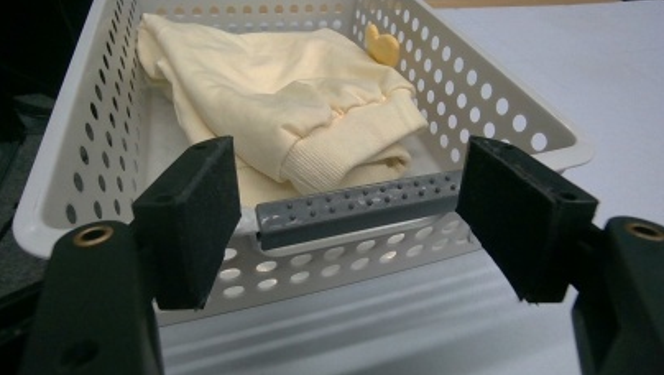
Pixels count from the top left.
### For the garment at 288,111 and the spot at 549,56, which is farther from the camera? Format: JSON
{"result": "spot at 549,56"}

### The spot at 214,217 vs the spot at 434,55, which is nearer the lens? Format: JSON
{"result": "spot at 214,217"}

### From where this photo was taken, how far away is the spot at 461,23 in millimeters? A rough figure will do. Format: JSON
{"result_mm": 452}

